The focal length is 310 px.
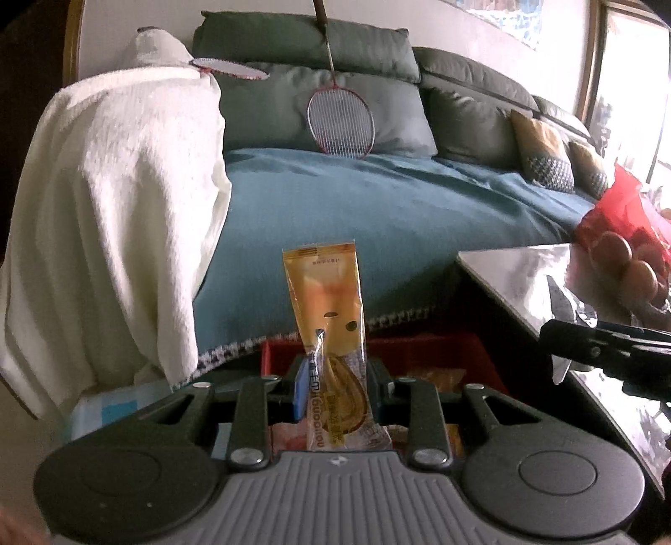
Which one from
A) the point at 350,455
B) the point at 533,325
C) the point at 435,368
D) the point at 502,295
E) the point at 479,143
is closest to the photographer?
the point at 350,455

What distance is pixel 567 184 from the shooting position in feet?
3.393

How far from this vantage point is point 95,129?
0.179m

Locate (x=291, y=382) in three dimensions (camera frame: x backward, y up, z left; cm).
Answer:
(-10.8, -3.3, 1.6)

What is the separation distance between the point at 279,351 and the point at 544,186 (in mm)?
1204

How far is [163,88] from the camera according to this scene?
26.3 cm

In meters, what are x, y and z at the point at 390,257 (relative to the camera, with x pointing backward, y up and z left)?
(-0.391, 0.043, -0.067)

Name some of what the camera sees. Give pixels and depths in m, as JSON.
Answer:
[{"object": "blue cover", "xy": [377, 209], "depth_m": 0.475}, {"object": "red box", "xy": [377, 348], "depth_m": 0.372}, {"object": "long orange wrapper", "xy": [325, 293], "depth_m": 0.164}, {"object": "badminton racket", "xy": [339, 121], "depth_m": 0.755}, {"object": "silver packet", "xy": [560, 302], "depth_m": 0.156}, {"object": "white blanket", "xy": [117, 201], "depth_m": 0.210}]

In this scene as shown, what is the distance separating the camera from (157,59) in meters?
0.453

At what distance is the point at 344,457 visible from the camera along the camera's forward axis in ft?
0.199

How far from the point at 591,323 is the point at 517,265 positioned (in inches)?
11.30

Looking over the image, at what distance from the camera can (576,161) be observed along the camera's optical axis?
1184 millimetres

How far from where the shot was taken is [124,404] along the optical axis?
0.310 meters

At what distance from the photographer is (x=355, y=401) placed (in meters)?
0.145

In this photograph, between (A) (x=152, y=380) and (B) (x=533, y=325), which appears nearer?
(B) (x=533, y=325)

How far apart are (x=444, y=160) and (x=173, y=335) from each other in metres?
1.055

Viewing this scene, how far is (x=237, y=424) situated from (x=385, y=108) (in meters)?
0.977
